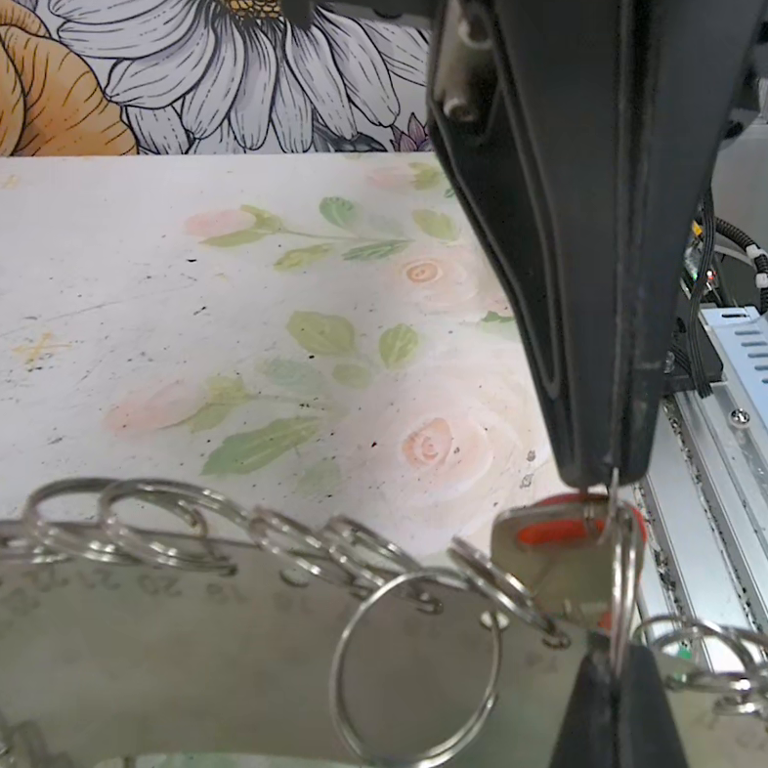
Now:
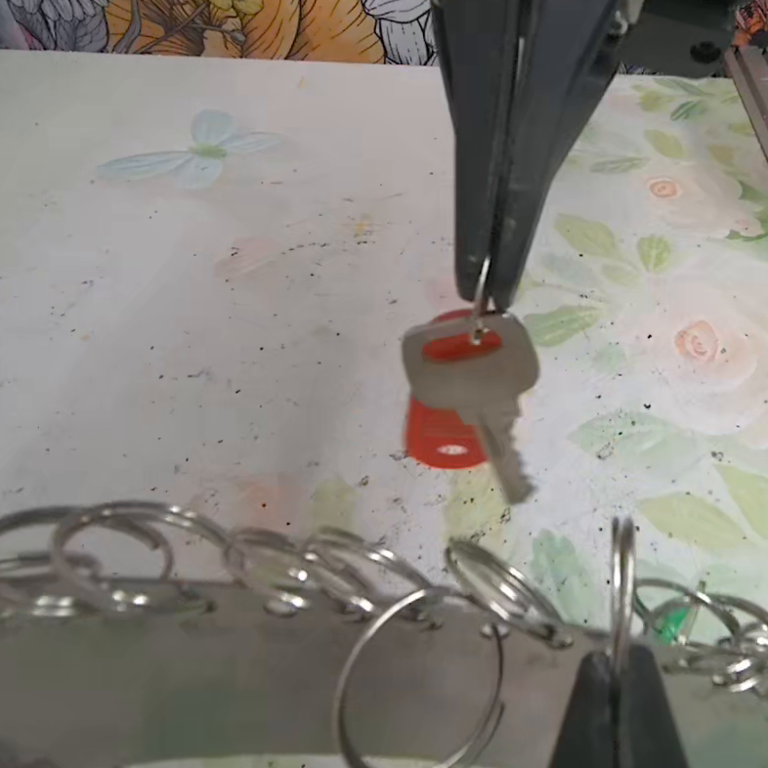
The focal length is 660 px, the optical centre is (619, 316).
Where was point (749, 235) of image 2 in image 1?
[506, 316]
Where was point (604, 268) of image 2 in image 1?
[336, 369]
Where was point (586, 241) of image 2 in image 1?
[321, 340]
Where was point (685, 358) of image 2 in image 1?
[411, 464]
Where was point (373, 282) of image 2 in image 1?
[36, 418]
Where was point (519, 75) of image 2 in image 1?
moved
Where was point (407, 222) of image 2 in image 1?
[102, 338]
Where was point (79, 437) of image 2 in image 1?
out of view
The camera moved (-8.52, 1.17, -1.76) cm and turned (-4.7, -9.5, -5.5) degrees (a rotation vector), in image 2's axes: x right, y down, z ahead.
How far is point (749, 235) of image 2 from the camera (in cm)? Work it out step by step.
In image 1: (506, 316)
Lens distortion: small
Corrected for the turn = (506, 316) rotated by (4.7, 9.5, 5.5) degrees = (619, 257)
Parallax in x = 619 - 749 = -130 px
Pixels from centre = 619 - 619 = 0 px
Depth = (focal length * move right - pixels from centre * move ahead) / parallax = (660 * (-8.52) - 0 * (-1.76)) / (-130) = (-5623.2 - 0) / (-130) = -5623.2 / (-130) = 43.3 cm
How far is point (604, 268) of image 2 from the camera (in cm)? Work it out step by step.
In image 1: (336, 369)
Lens distortion: small
Corrected for the turn = (336, 369) rotated by (4.7, 9.5, 5.5) degrees = (457, 293)
Parallax in x = 457 - 604 = -147 px
Pixels from centre = 457 - 619 = -162 px
Depth = (focal length * move right - pixels from centre * move ahead) / parallax = (660 * (-8.52) - (-162) * (-1.76)) / (-147) = (-5623.2 - 285.12) / (-147) = -5908.32 / (-147) = 40.2 cm
